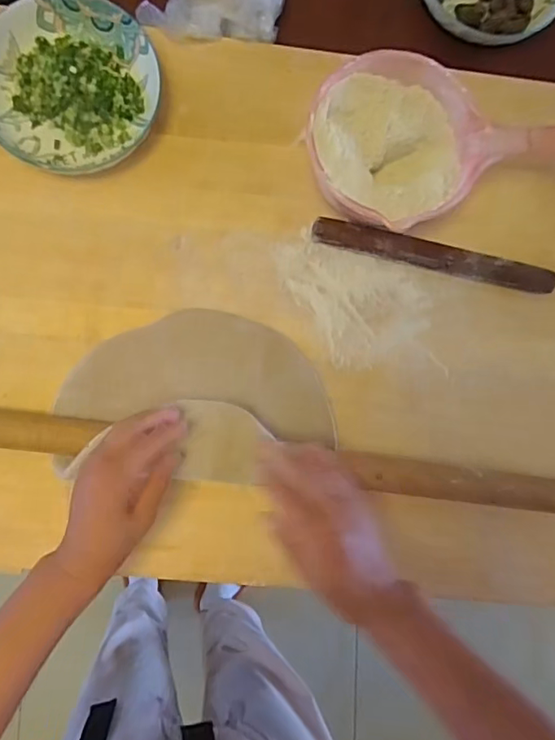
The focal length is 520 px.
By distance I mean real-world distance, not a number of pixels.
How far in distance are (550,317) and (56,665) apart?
4.064ft

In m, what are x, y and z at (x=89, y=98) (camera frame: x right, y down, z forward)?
(-0.184, -0.263, 0.492)

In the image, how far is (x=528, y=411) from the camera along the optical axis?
574 mm

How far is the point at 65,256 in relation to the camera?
0.50 metres

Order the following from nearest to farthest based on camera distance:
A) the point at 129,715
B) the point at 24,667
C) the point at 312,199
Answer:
the point at 24,667, the point at 312,199, the point at 129,715

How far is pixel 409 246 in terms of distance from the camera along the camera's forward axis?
0.53 meters

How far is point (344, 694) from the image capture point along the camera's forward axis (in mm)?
1273

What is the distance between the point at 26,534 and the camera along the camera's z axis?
0.48 meters

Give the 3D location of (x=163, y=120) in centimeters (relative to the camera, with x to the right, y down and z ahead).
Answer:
(-11.8, -25.7, 52.7)

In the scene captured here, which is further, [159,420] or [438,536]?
[438,536]

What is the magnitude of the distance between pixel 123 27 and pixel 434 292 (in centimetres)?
41.0

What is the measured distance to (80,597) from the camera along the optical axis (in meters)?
0.38

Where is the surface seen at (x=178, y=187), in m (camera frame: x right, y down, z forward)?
(-0.102, -0.187, 0.527)

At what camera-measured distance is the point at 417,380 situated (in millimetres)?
546

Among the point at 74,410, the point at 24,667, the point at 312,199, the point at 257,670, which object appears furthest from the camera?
the point at 257,670

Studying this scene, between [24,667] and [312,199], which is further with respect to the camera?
[312,199]

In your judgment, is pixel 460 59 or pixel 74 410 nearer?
pixel 74 410

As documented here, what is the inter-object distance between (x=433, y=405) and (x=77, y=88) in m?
0.47

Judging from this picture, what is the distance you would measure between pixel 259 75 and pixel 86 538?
1.602 feet

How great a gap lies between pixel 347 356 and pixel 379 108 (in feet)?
0.77

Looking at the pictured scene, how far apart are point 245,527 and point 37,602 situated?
0.20m

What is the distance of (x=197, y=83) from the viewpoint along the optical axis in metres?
0.54

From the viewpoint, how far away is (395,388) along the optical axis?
1.779 ft
